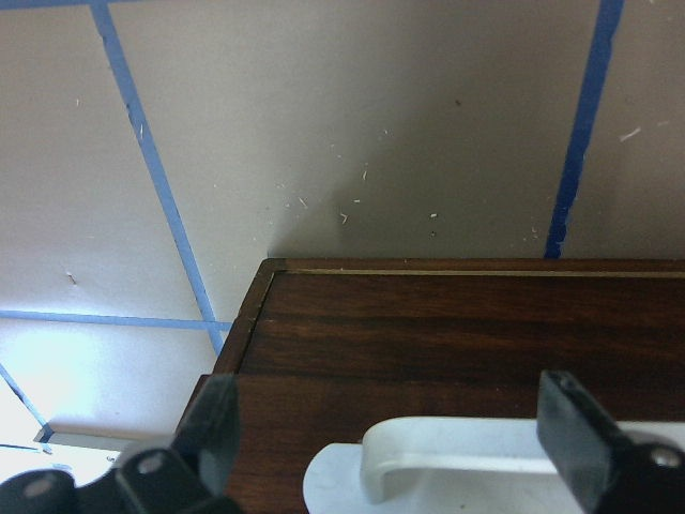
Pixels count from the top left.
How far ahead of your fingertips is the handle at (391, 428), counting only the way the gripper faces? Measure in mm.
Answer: 12 mm
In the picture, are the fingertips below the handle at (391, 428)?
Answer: no
